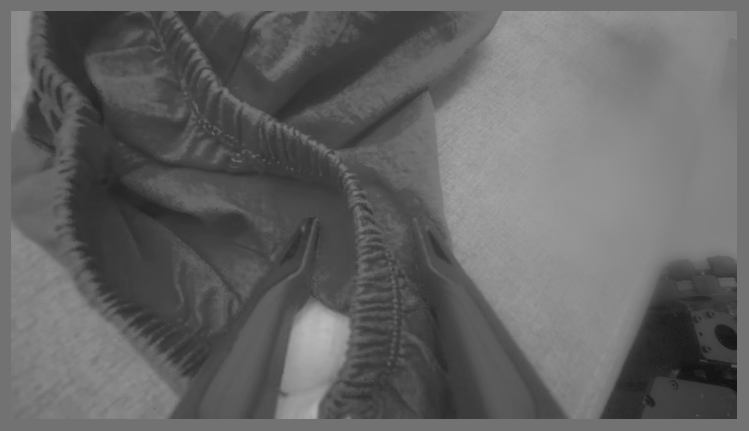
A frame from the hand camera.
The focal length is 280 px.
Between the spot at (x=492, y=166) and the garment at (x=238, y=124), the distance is 10.7 cm.
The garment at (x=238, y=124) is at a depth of 10.3 cm.
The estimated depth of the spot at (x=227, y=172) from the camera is 11.2 cm.
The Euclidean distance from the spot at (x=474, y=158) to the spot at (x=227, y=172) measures 10.6 cm.
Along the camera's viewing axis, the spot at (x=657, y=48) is 18.2 cm out.
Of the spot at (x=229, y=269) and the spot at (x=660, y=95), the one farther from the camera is the spot at (x=660, y=95).
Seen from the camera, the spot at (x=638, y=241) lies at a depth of 12.4 cm.
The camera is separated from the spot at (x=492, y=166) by 12.6 cm.
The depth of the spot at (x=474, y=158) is 12.7 cm.
